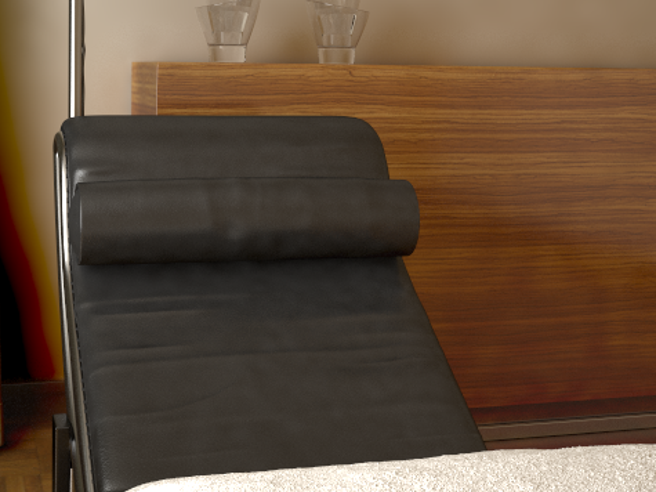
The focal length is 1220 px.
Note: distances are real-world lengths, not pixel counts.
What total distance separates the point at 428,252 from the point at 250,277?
93 centimetres

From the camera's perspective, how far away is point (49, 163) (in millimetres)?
3019

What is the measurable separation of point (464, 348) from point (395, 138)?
1.74 feet

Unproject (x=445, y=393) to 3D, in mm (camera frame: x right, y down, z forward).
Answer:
(176, 219, 1868)

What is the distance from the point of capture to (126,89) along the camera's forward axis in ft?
9.99

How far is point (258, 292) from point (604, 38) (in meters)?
1.81

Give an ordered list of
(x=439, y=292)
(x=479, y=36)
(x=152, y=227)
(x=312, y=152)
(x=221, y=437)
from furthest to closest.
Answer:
(x=479, y=36) → (x=439, y=292) → (x=312, y=152) → (x=152, y=227) → (x=221, y=437)

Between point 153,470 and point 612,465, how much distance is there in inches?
27.3

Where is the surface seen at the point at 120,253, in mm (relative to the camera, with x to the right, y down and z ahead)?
(-322, 11, 1906)

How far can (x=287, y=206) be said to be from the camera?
196cm

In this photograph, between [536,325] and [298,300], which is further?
[536,325]

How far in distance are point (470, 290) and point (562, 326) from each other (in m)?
0.26

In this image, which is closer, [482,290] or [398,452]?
[398,452]

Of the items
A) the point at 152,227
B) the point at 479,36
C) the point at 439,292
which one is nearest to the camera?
the point at 152,227

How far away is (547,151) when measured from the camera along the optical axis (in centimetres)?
292

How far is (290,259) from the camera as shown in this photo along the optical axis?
2.01 m

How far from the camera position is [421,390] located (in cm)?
186

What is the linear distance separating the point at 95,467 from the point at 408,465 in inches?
23.5

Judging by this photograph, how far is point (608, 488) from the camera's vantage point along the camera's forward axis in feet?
3.74

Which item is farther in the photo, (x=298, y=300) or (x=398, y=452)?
(x=298, y=300)

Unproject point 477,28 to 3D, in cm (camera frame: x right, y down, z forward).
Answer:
(41, -59, 329)

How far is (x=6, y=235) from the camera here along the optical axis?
3.01 metres

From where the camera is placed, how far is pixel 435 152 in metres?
2.84
